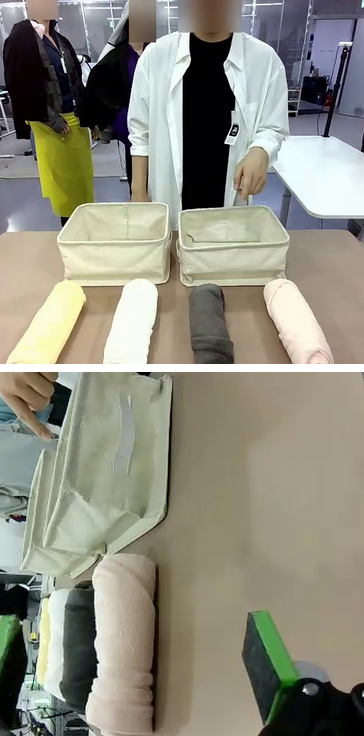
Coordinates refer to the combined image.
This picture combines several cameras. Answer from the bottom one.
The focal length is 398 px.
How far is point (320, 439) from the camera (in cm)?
25.8
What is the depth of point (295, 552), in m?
0.268
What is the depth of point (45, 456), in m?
0.795
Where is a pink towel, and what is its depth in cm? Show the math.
Pixel: (121, 641)
Endpoints: (95, 645), (152, 647)
Span in pixels = √((152 - 95)² + (647 - 645)²) = 57 px
Actual span ≈ 6.6 cm
Depth = focal length × actual span / span in pixels = 398 × 6.6 / 57 = 46.1 cm
